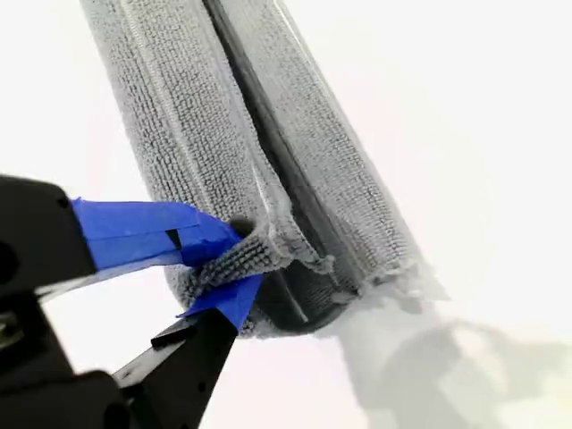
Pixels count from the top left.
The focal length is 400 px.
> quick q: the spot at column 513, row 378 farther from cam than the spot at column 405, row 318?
No
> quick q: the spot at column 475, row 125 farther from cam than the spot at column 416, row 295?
No
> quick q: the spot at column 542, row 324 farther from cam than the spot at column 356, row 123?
No
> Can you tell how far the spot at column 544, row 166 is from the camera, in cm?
Approximately 12.1 cm
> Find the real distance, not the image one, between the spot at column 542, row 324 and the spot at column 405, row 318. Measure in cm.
Approximately 4.6 cm
